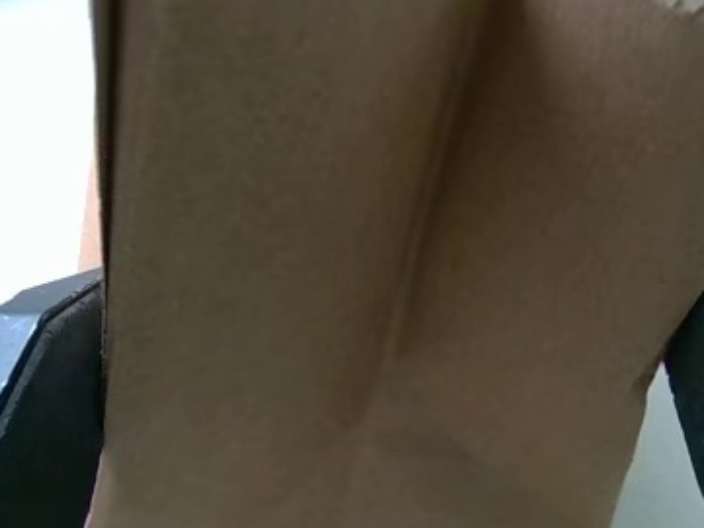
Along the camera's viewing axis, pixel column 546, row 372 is 97 millimeters out.
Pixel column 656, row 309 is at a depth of 88 millimeters.
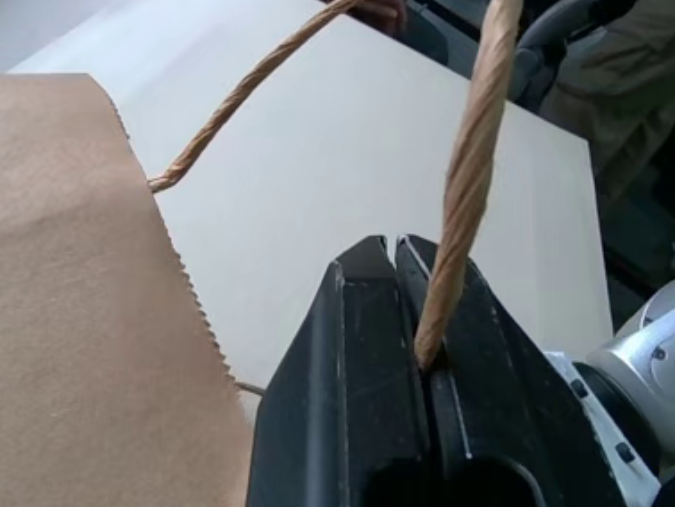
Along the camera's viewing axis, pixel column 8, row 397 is 127 millimeters out.
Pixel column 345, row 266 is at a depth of 83 millimeters.
